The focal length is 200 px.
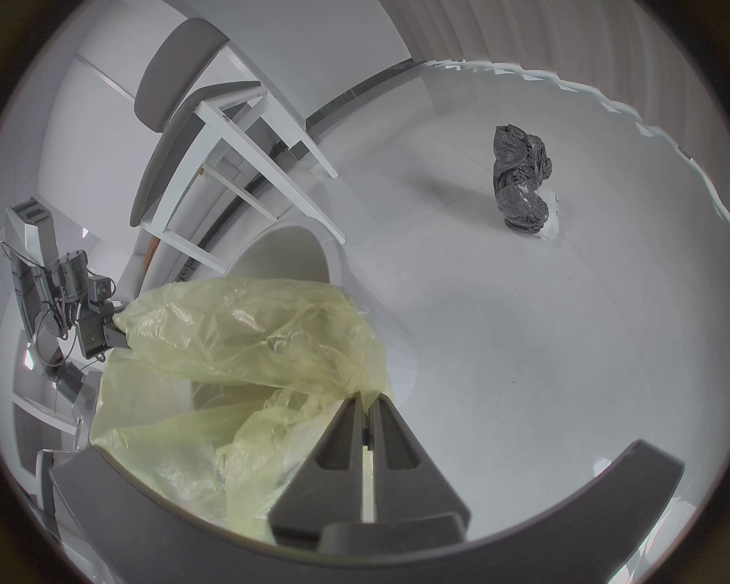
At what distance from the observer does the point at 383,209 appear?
47.8cm

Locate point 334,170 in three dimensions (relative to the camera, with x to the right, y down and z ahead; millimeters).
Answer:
(-108, -465, 668)

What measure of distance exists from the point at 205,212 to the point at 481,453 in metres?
1.729

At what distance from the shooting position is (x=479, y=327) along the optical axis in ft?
0.893

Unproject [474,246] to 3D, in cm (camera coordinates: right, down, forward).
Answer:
(20.1, -8.4, 32.1)

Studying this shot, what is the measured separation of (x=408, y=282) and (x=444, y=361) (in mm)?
156

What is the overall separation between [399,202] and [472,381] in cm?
41.9

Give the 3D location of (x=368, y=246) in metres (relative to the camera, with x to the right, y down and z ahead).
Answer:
(0.012, -0.111, 0.455)

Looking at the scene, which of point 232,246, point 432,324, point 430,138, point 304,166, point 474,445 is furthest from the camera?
point 232,246

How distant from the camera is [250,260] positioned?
22.4 cm

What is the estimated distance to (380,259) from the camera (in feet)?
1.375

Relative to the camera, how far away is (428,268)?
1.162 ft

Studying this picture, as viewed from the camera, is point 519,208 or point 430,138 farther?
point 430,138

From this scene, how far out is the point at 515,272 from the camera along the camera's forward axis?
0.881 feet

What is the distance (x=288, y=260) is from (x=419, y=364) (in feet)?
0.812

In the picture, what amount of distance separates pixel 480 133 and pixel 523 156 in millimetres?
394

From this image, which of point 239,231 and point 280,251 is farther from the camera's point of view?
point 239,231

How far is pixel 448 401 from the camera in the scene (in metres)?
0.255

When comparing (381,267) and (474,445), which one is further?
(381,267)

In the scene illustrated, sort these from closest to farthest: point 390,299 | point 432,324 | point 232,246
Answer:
point 432,324
point 390,299
point 232,246

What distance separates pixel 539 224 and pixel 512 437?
0.969 ft

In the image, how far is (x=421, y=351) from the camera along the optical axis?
1.001 feet

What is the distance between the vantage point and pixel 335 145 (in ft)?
2.858
